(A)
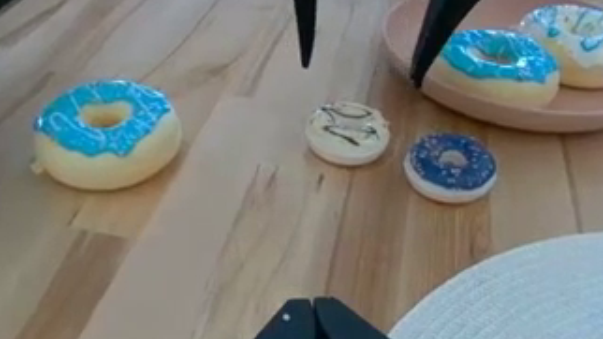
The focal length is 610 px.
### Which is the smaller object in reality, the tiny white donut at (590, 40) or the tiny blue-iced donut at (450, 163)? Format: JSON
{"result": "tiny blue-iced donut"}

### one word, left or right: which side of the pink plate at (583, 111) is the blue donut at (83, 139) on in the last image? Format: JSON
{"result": "left"}

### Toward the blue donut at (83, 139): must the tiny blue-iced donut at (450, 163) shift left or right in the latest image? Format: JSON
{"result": "left"}

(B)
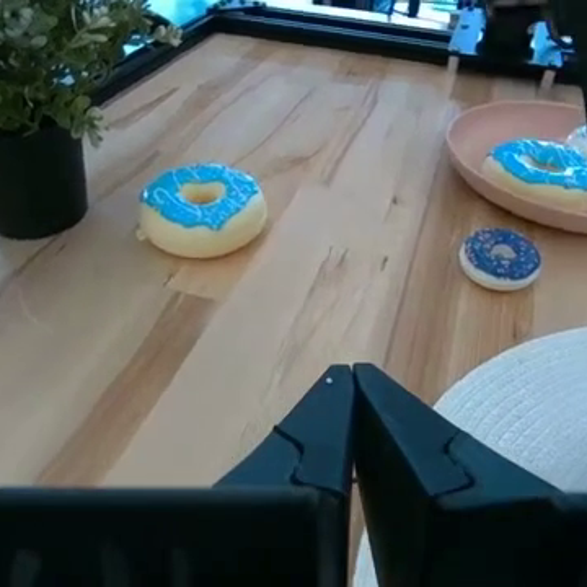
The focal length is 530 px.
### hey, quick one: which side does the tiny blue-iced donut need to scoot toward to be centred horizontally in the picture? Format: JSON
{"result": "right"}

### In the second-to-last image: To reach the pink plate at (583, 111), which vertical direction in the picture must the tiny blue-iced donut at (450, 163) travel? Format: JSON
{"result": "up"}

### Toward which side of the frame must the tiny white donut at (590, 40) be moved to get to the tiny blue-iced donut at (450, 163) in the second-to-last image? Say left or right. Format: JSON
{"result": "left"}

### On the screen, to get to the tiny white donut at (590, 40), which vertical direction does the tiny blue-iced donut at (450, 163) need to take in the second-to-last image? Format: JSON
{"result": "up"}

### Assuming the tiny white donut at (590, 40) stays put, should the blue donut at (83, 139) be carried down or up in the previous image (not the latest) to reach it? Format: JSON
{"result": "up"}

